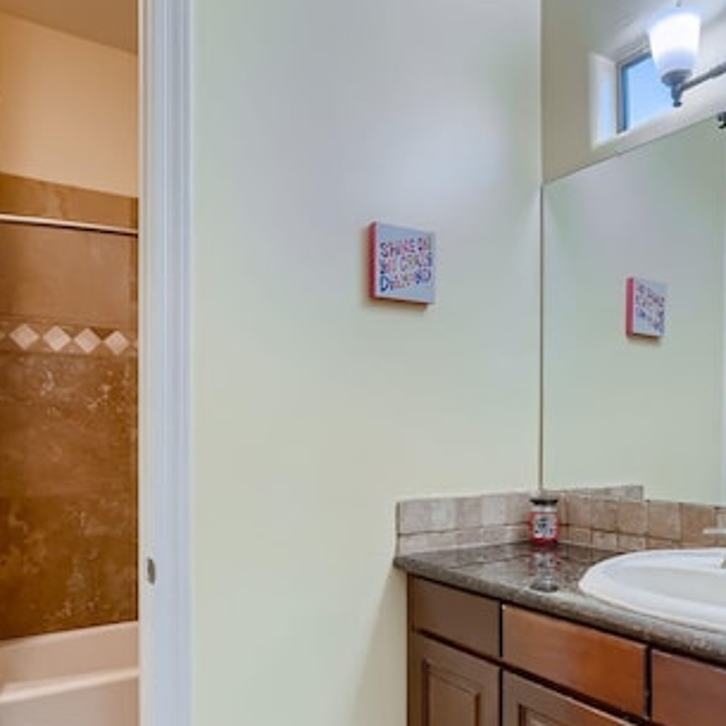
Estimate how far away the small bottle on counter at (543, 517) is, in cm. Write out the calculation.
Endpoints: (543, 494), (543, 546)
Real span ~ 15.2 cm
Apparent span = 546 - 494 = 52 px
Focal length ~ 680 px
Depth = focal length * real span / apparent span = 680 * 15.2 / 52 = 198.8 cm
